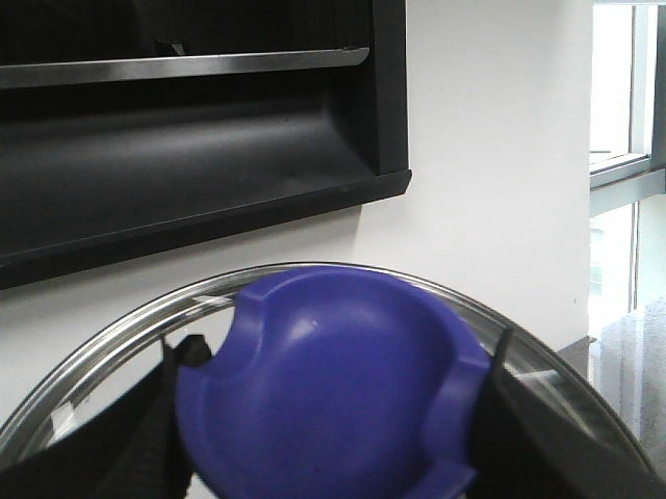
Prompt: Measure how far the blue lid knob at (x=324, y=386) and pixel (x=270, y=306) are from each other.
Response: 2.2 cm

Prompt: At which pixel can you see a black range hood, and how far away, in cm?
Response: (x=188, y=136), 40.0 cm

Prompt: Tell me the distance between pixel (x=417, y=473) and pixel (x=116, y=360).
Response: 5.9 cm

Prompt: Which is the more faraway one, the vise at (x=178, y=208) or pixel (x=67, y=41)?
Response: no vise visible

